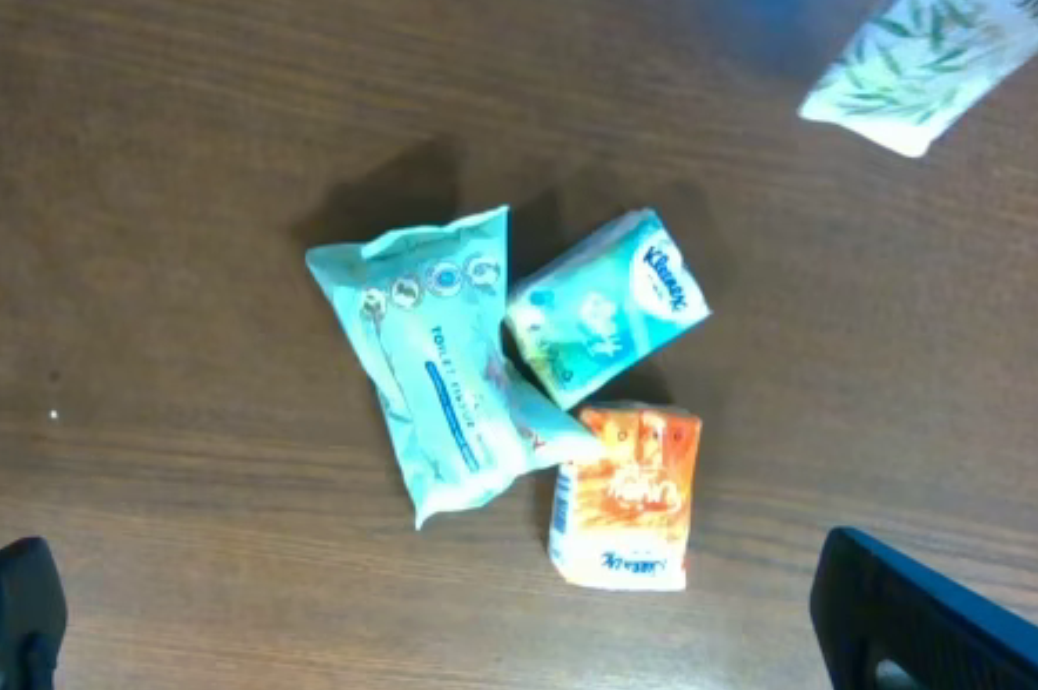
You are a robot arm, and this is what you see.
Q: If the teal wipes pack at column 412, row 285 were spun around to face directly toward the orange packet at column 621, row 519, which side of the picture would it be facing, right or left?
A: Right.
Q: Which is nearer to bumping into the top border of the picture: the teal wipes pack or the orange packet at column 621, row 519?
A: The teal wipes pack.
Q: Suppose the teal wipes pack gets packed so it sits right over the orange packet at column 621, row 519. In the photo, does the teal wipes pack move right or left?
A: Right.
